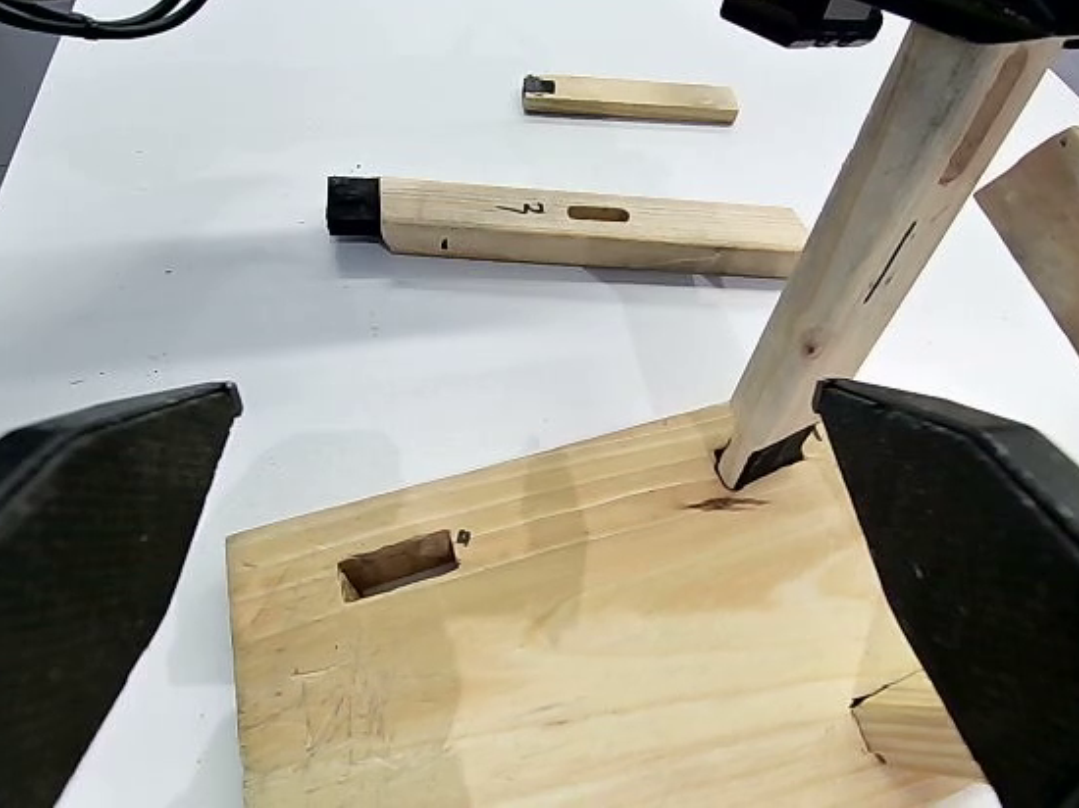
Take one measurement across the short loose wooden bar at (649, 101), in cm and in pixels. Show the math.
True span ≈ 13.5 cm
Opposite edges: (522, 94), (737, 106)
Span in pixels = √((737 - 522)² + (106 - 94)²) = 215 px
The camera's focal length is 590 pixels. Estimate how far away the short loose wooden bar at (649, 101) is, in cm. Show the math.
Depth = focal length · true span / span in pixels = 590 · 13.5 / 215 = 37.0 cm
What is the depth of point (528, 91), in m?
0.37
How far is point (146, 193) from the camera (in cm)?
30.5
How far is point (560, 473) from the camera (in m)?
0.21
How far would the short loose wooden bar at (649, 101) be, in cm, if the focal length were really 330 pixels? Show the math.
Depth = focal length · true span / span in pixels = 330 · 13.5 / 215 = 20.7 cm
